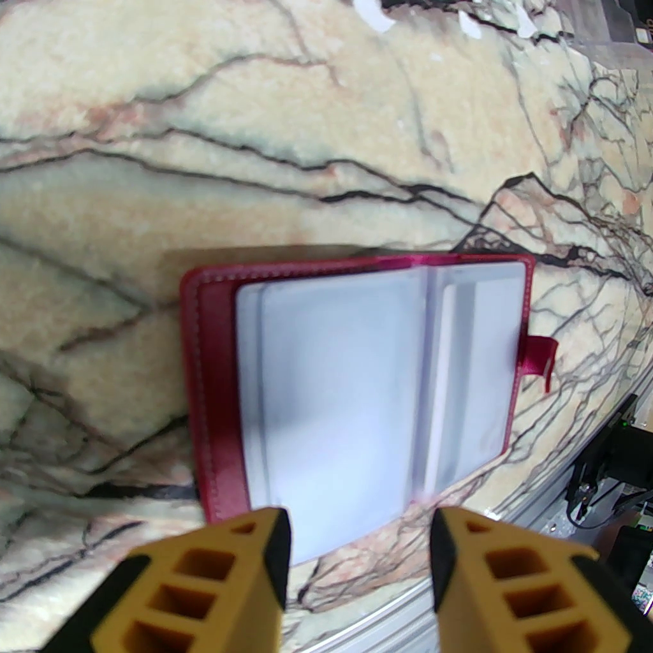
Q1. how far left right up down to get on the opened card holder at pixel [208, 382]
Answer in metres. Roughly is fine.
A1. 0.03 metres left; 0.02 metres up.

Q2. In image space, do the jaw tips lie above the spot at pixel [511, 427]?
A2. No.

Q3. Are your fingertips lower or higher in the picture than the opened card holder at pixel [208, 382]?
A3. Lower.

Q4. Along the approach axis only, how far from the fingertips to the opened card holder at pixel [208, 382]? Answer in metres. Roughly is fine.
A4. ~0.02 metres.

